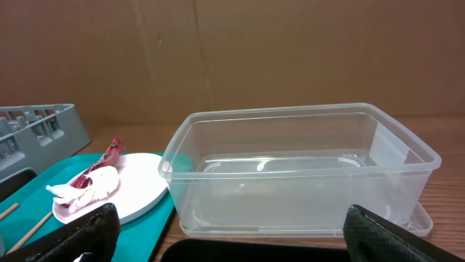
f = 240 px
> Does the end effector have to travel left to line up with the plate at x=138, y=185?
yes
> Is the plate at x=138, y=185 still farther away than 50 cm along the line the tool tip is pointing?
no
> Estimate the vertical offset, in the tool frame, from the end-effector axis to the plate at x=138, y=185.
19.2 cm down
